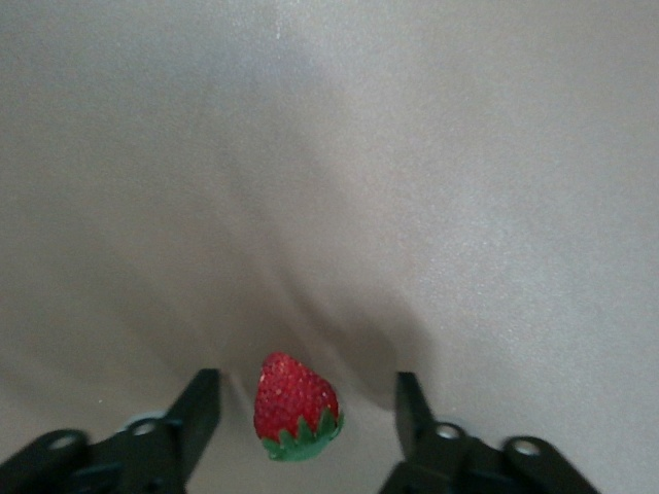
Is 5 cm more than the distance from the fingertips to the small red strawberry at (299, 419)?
yes

